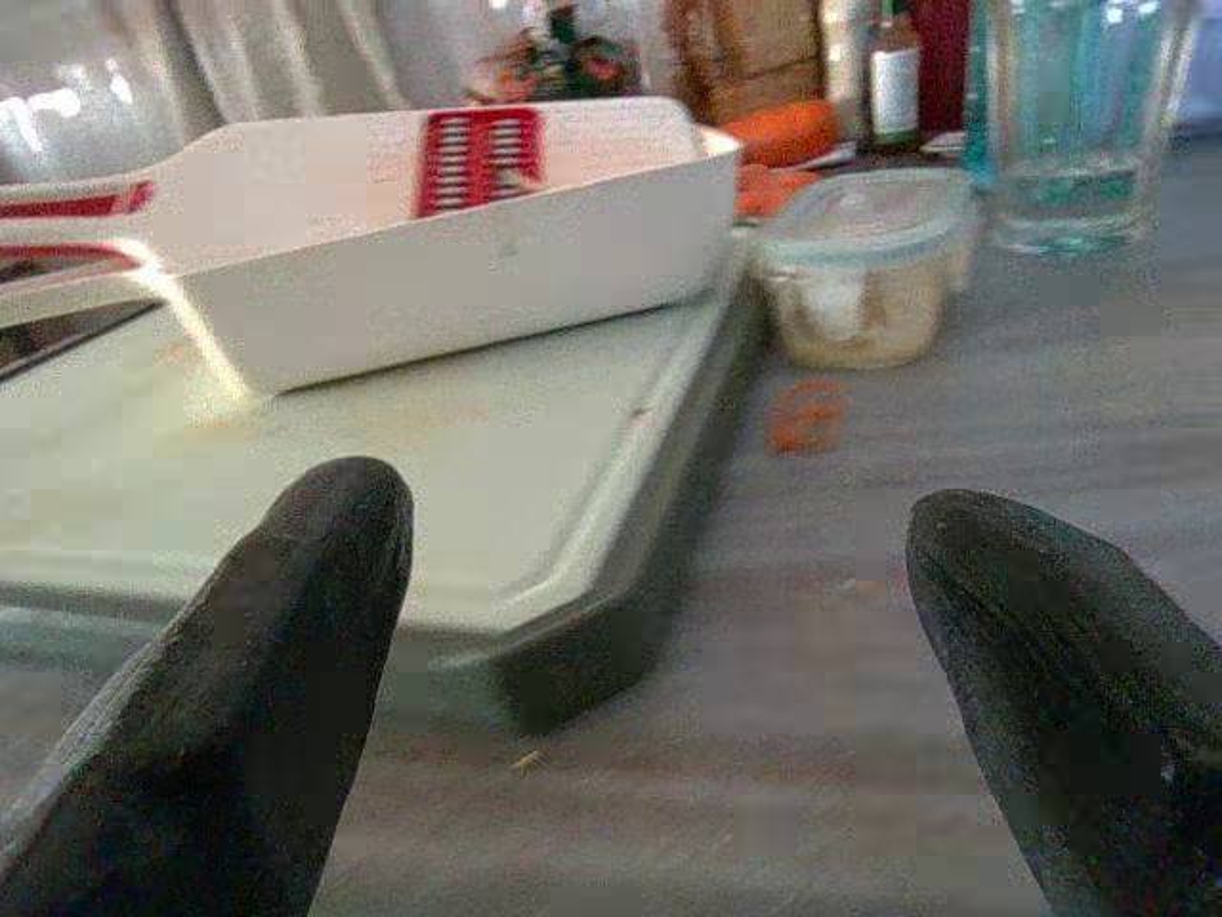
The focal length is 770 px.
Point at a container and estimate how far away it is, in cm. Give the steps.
Pixel: (863, 258)
Opposite edges: (759, 274), (968, 265)
Size in pixels = √((968 - 759)² + (274 - 265)²) = 209 px
True size ≈ 6.5 cm
Distance = focal length · true size / size in pixels = 770 · 6.5 / 209 = 23.9 cm
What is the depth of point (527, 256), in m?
0.253
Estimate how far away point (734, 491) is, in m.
0.212
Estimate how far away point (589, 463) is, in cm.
19.6
